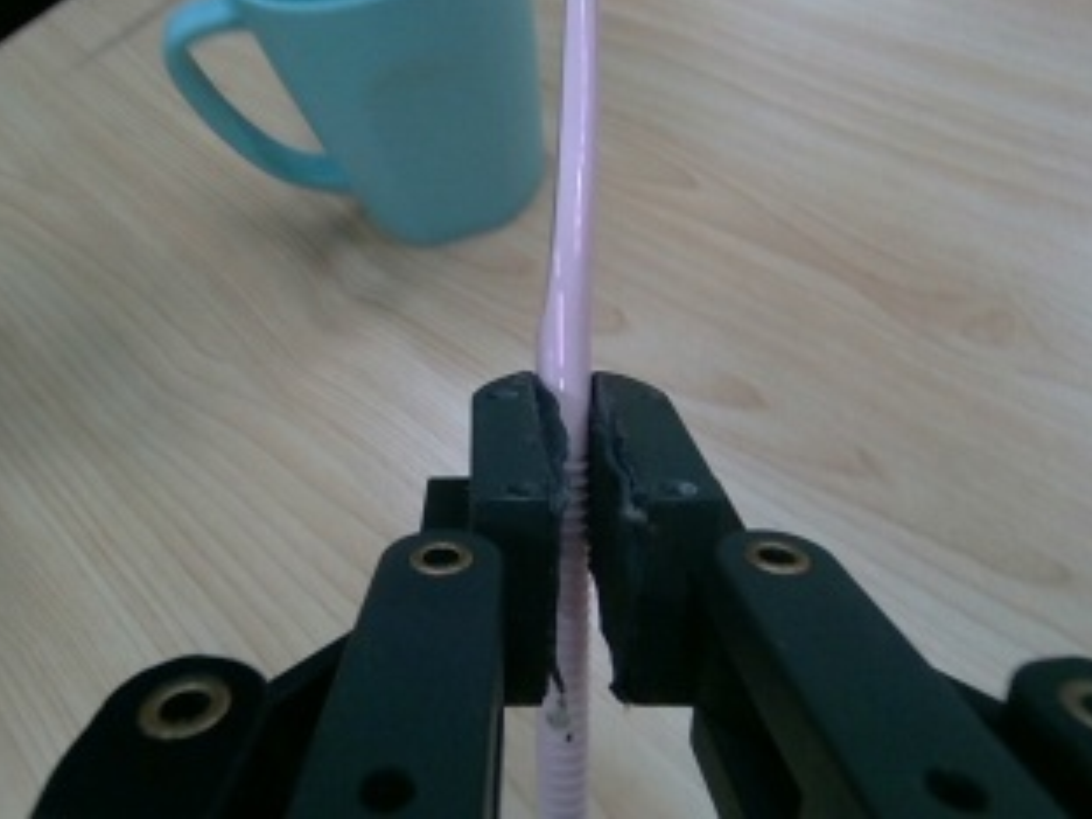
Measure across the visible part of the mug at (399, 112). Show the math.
Real size ~ 11.2 cm
Opposite edges: (197, 112), (540, 112)
Size in the image = 540 - 197 = 343 px
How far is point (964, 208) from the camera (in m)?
0.240
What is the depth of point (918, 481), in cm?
19.9
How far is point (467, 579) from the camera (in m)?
0.068
